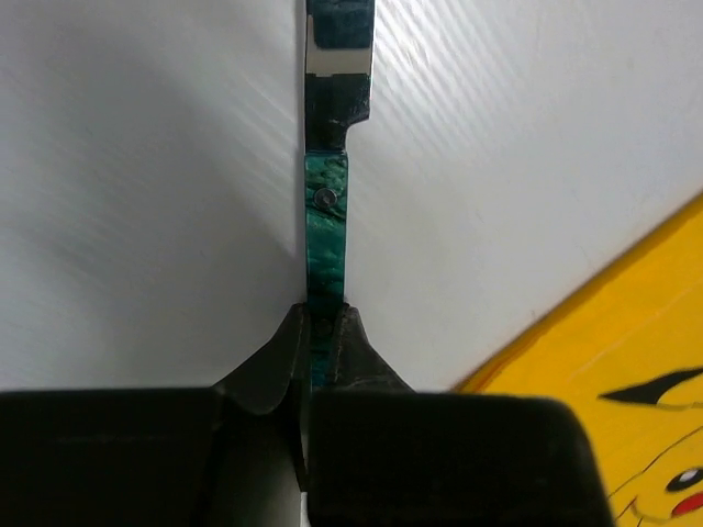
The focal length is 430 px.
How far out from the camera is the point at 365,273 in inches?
5.79

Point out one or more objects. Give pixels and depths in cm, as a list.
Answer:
- knife (326, 224): 13.0 cm
- blade (338, 55): 10.7 cm

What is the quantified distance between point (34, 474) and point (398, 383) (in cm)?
6.1

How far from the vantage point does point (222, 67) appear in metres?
0.106

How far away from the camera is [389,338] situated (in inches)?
6.52

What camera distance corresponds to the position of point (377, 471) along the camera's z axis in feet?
0.099

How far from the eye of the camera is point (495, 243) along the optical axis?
151 millimetres

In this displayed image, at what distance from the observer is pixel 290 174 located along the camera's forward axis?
4.86 inches

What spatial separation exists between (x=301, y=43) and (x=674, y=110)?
4.73 inches

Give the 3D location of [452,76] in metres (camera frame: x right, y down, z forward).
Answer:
(0.030, -0.052, 0.117)

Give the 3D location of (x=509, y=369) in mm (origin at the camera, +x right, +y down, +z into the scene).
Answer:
(72, 44, 187)

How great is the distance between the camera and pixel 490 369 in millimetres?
185

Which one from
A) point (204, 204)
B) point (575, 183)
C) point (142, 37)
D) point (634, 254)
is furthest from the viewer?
point (634, 254)

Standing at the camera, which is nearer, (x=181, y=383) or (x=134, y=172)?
(x=134, y=172)

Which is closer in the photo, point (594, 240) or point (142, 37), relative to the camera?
point (142, 37)

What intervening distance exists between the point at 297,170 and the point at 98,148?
0.052m

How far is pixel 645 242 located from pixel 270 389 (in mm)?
159

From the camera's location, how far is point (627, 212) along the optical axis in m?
0.155
